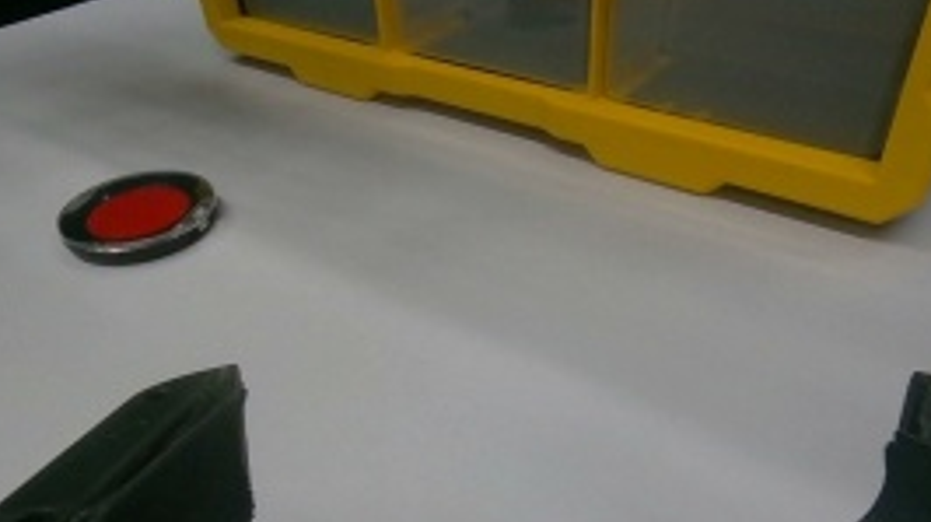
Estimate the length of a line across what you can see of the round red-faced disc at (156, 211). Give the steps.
Actual size ~ 5.6 cm
Opposite edges: (67, 241), (210, 194)
Size in the image = sqrt((210 - 67)**2 + (241 - 194)**2) = 151 px
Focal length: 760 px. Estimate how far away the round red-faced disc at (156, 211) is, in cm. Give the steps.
Depth = focal length * actual size / size in the image = 760 * 5.6 / 151 = 28.2 cm
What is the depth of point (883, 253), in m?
0.273
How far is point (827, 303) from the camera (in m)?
0.253
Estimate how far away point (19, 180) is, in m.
0.348
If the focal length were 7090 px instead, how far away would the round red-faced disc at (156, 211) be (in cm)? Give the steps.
Depth = focal length * actual size / size in the image = 7090 * 5.6 / 151 = 262.9 cm
